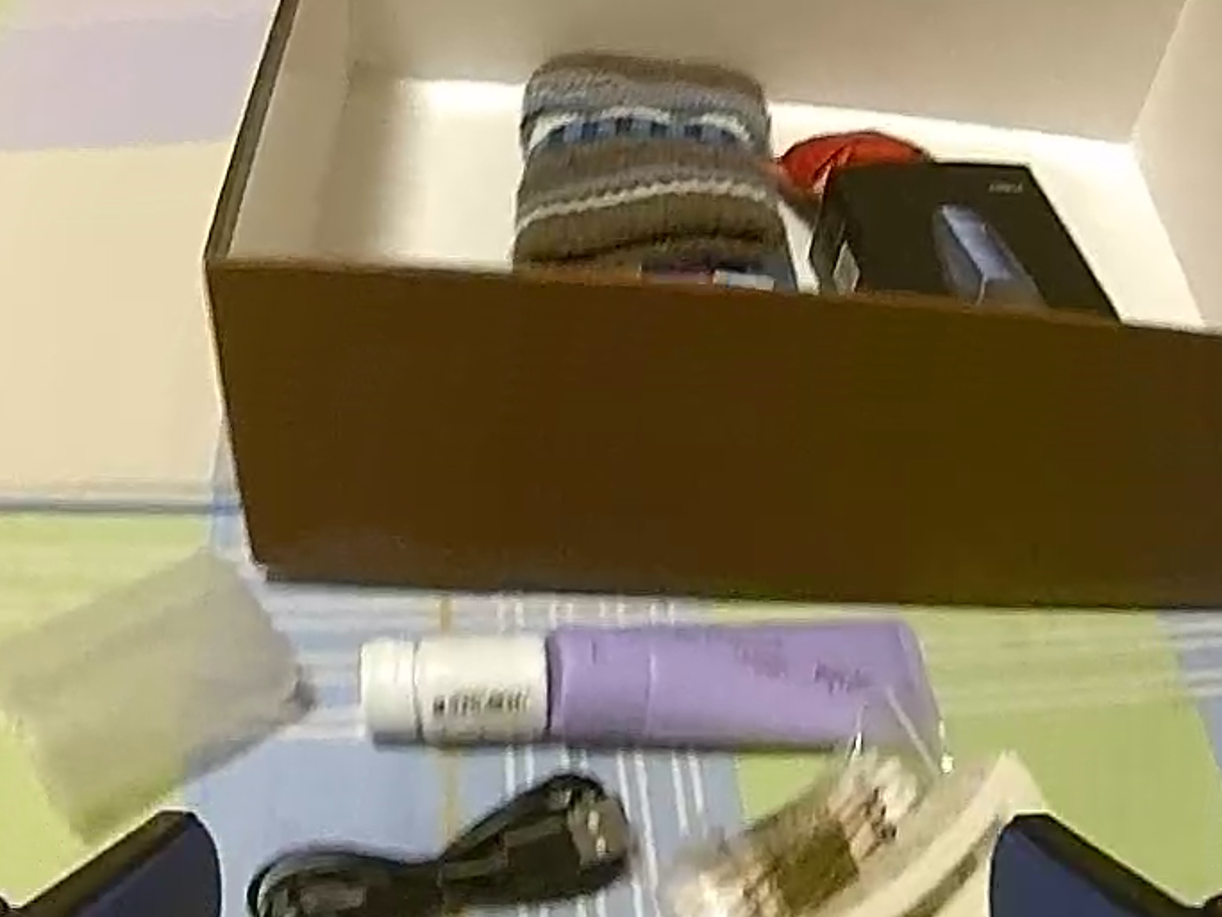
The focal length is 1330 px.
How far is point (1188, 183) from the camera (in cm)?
49.0
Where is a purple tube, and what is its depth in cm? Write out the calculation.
Location: (656, 683)
Edge pixels: (364, 698), (926, 680)
Apparent size = √((926 − 364)² + (698 − 680)²) = 562 px
Physical size ≈ 15.4 cm
Depth = focal length × physical size / apparent size = 1330 × 15.4 / 562 = 36.4 cm
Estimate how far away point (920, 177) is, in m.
0.439
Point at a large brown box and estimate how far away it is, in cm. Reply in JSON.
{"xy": [458, 417], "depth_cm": 31.8}
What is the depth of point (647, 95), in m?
0.478
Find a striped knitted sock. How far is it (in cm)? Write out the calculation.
Location: (645, 159)
Edge pixels: (524, 157), (775, 178)
Apparent size = √((775 − 524)² + (178 − 157)²) = 252 px
Physical size ≈ 8.6 cm
Depth = focal length × physical size / apparent size = 1330 × 8.6 / 252 = 45.4 cm
